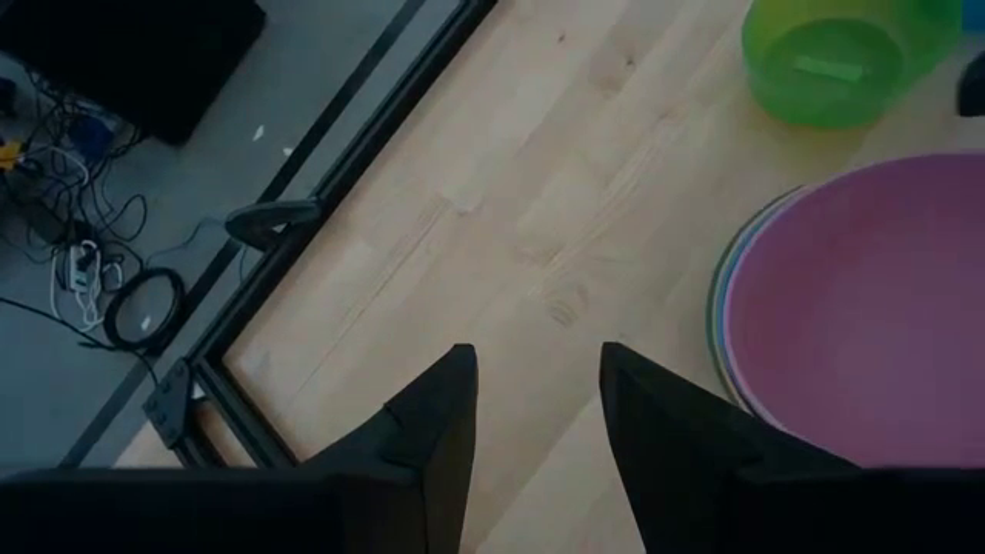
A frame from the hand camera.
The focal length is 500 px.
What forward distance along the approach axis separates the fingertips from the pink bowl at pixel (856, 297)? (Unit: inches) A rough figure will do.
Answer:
Only counting the approach direction, the pink bowl at pixel (856, 297) is forward of the fingertip plane by 6 in.
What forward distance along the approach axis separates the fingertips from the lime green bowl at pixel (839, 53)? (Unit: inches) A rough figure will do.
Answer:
Only counting the approach direction, the lime green bowl at pixel (839, 53) is forward of the fingertip plane by 12 in.
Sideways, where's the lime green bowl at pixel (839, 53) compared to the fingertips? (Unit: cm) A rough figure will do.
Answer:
To line the gripper up with the lime green bowl at pixel (839, 53), it needs to move 24 cm right.
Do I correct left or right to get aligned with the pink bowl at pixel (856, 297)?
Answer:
Relative to the end effector, the pink bowl at pixel (856, 297) falls on the right.
